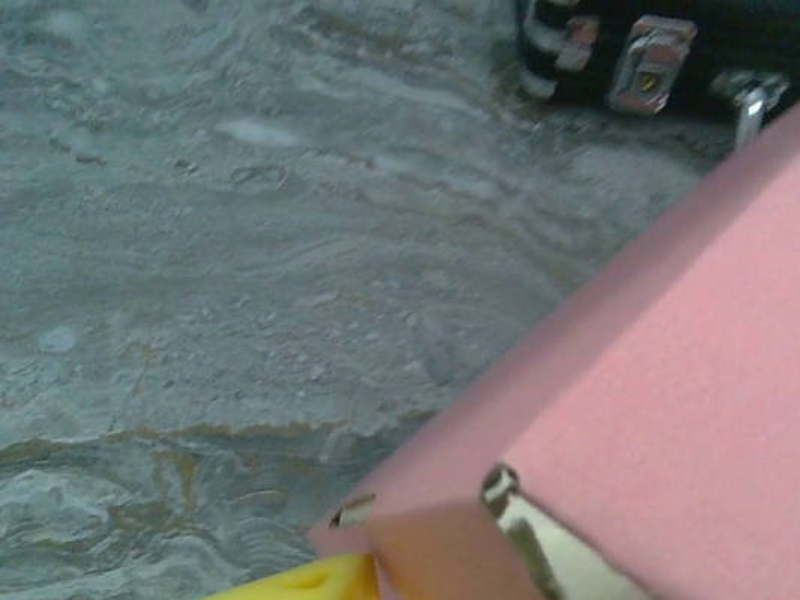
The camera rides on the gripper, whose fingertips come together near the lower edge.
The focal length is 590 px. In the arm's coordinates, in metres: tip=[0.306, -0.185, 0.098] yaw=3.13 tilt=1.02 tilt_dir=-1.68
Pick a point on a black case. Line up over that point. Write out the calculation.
Black case: at (784, 45)
Where the gripper would land: (496, 583)
Offset right in the picture: about 0.130 m
Offset up in the picture: about 0.233 m
Picture right, in the arm's axes = (cos(yaw), sin(yaw)) = (cos(3.13), sin(3.13)) = (-1.000, 0.012)
Picture up, in the arm's axes = (-sin(yaw), cos(yaw)) = (-0.012, -1.000)
Move = offset right * picture right + offset up * picture up = 0.130 * (-1.000, 0.012) + 0.233 * (-0.012, -1.000) = (-0.133, -0.231) m
Goal = tip + move = (0.306, -0.185) + (-0.133, -0.231) = (0.173, -0.416) m
Length of the move = sqrt((-0.133)^2 + (-0.231)^2) = 0.267 m
Lined up to begin with (within 0.02 m)? 0.267 >= 0.02, so no
